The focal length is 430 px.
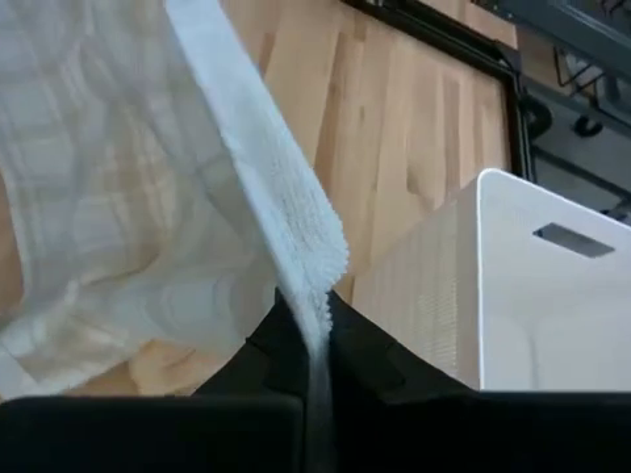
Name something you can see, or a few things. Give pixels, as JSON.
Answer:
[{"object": "towel", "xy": [314, 268]}]

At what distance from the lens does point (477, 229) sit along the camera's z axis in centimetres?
31.7

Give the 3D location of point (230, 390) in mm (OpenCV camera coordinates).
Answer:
(-12, 21, 58)

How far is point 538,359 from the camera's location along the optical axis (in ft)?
1.795

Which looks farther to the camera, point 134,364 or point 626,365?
point 626,365

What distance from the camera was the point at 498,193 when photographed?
0.375 m

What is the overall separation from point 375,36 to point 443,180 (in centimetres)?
27.7

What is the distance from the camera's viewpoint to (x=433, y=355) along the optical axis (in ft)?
1.007

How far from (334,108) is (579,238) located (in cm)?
35.2

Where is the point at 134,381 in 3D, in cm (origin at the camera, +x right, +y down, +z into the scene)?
(-16.1, 12.9, 36.4)

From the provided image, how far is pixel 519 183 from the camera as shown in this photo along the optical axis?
36.3cm

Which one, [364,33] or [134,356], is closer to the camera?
[134,356]

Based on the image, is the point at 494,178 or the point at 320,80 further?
the point at 320,80

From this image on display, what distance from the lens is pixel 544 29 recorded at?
1180 millimetres

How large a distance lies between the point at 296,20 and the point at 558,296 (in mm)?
526

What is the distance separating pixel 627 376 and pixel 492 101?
509mm

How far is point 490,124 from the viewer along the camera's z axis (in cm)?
76.1

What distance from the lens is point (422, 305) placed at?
342 mm
